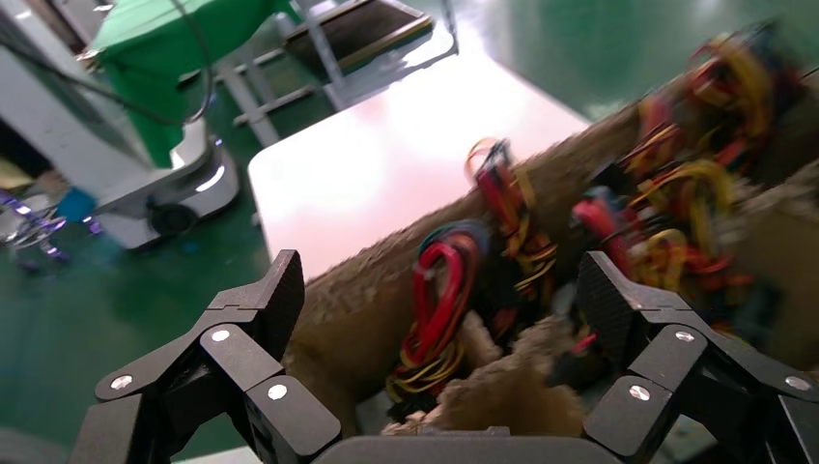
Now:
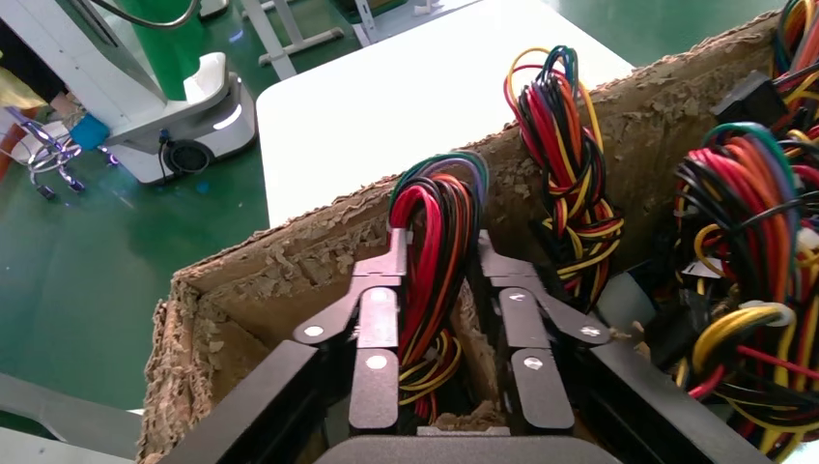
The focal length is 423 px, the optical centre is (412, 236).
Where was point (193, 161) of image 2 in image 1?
[179, 223]
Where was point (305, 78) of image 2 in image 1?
[291, 144]
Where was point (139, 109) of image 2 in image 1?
[124, 179]
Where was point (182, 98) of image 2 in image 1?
[168, 166]
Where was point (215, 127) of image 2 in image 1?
[198, 189]
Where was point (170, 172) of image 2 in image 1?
[156, 236]
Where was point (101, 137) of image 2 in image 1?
[87, 208]
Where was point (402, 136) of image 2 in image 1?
[384, 188]
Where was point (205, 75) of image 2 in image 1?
[187, 143]
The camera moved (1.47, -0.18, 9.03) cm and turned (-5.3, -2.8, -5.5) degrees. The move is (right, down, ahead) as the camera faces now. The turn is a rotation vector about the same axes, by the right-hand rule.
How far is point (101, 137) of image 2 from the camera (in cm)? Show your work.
Same point in image 1: (87, 208)
Lens distortion: small
With the camera's turn undone = (87, 208) rotated by (5.3, 2.8, 5.5) degrees = (120, 141)
Disparity in x = 120 - 101 = 19 px
Pixels from centre = 120 - 412 = -292 px
Depth = (focal length * move right - pixels from centre * move ahead) / disparity = (423 * 1.47 - (-292) * 9.03) / 19 = (621.81 - (-2636.76)) / 19 = 3258.57 / 19 = 171.5 cm
